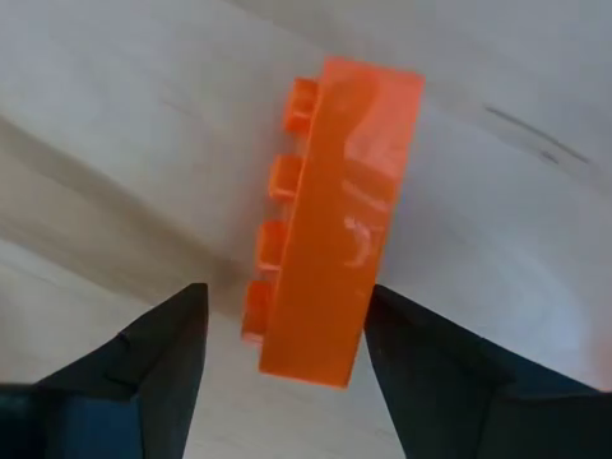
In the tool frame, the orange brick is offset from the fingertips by 0.006 m to the right, 0.028 m up and 0.016 m back.
